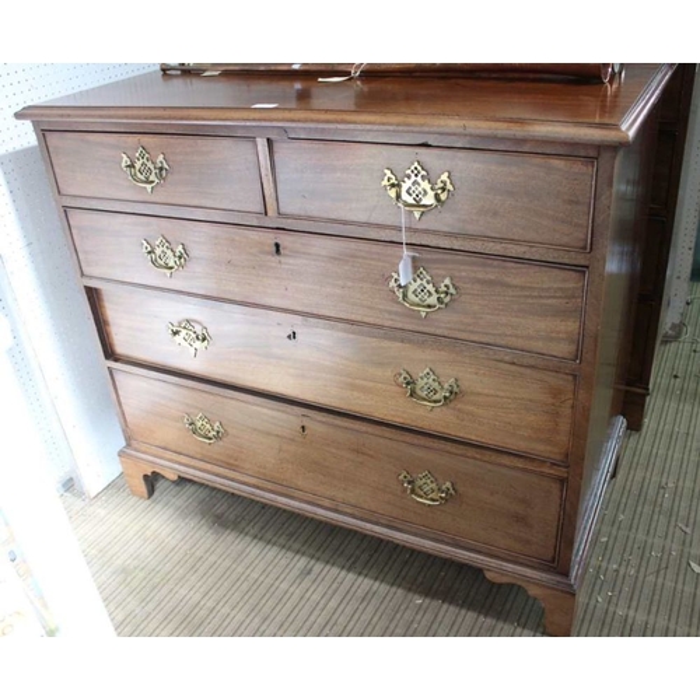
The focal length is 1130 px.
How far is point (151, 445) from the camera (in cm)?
244.4
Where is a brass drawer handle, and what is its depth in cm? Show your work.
Location: (417, 189)
Edge pixels: (382, 185), (450, 193)
Span in the image = sqrt((450 - 382)^2 + (193 - 185)^2) = 68 px
Physical span: about 10.5 cm
Distance = focal length * physical span / span in the image = 1130 * 10.5 / 68 = 174.5 cm
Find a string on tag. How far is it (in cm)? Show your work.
Location: (406, 255)
Edge pixels: (402, 207), (405, 286)
Span in the image = sqrt((405 - 402)^2 + (286 - 207)^2) = 79 px
Physical span: about 12.6 cm
Distance = focal length * physical span / span in the image = 1130 * 12.6 / 79 = 180.2 cm
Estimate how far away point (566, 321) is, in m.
1.76
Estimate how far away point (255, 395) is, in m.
2.18
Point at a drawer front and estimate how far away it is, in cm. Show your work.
Location: (346, 282)
Edge pixels: (73, 235), (577, 315)
Span in the image = sqrt((577 - 73)^2 + (315 - 235)^2) = 510 px
Physical span: about 86.0 cm
Distance = focal length * physical span / span in the image = 1130 * 86.0 / 510 = 190.5 cm
